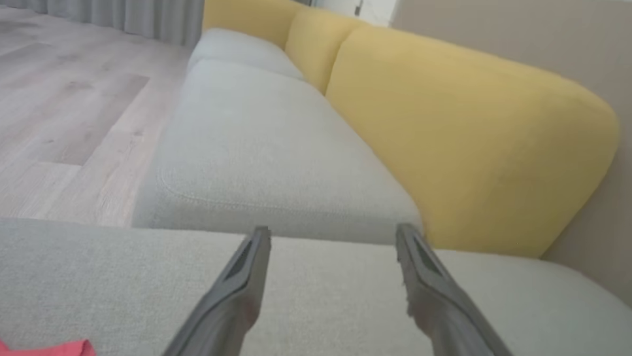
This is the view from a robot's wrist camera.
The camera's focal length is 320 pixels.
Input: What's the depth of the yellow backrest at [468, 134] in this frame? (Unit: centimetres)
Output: 66.9 centimetres
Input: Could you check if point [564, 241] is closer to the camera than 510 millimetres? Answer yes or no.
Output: no
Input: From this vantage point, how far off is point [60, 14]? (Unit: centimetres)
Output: 294.6 centimetres
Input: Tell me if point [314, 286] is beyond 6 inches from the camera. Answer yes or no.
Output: yes
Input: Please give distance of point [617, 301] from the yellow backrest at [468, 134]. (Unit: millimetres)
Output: 432 millimetres
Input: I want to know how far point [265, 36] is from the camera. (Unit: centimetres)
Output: 257.9 centimetres
